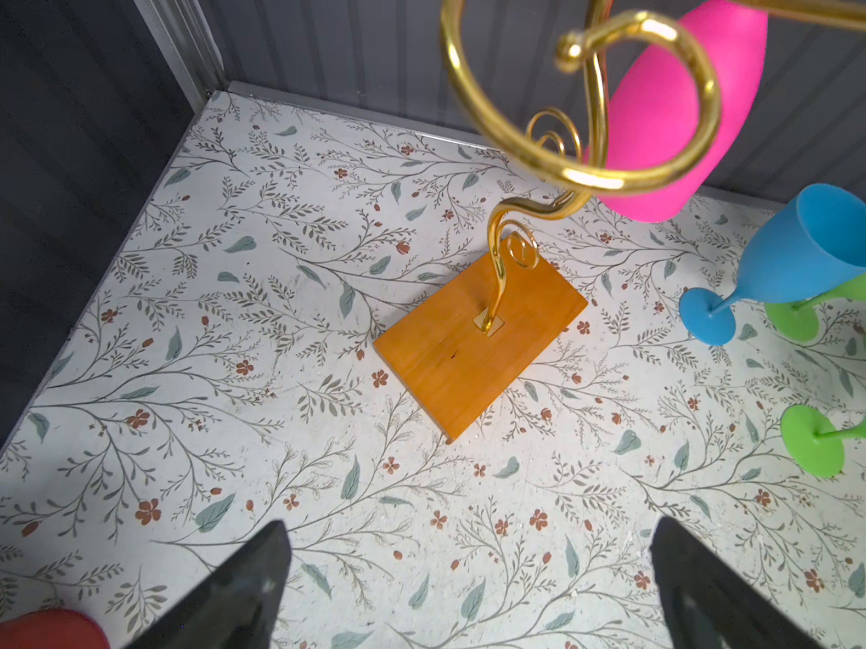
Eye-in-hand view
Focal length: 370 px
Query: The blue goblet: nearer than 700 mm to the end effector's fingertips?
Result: Yep.
